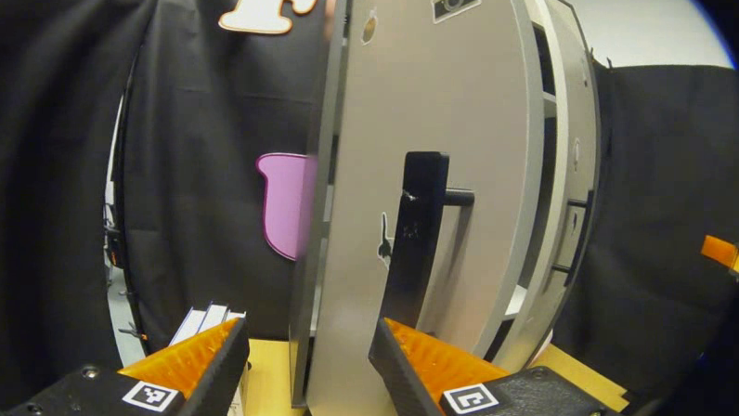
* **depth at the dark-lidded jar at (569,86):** Not in view
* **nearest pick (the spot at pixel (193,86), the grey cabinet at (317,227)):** The grey cabinet at (317,227)
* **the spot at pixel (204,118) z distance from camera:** 56.0 cm
